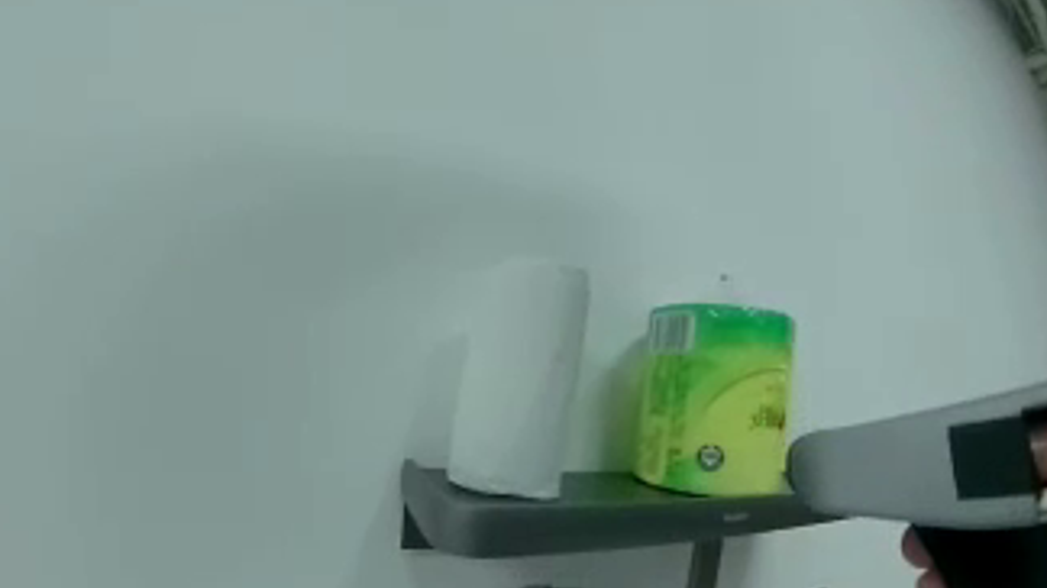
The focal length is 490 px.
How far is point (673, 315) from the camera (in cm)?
26.6
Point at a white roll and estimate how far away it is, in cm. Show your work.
Location: (521, 369)
Edge pixels: (462, 368), (573, 387)
Apparent span = sqrt((573 - 462)**2 + (387 - 368)**2) = 113 px
True span ~ 5.1 cm
Depth = focal length * true span / apparent span = 490 * 5.1 / 113 = 22.1 cm
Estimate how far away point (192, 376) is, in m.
0.21
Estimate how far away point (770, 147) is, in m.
0.38
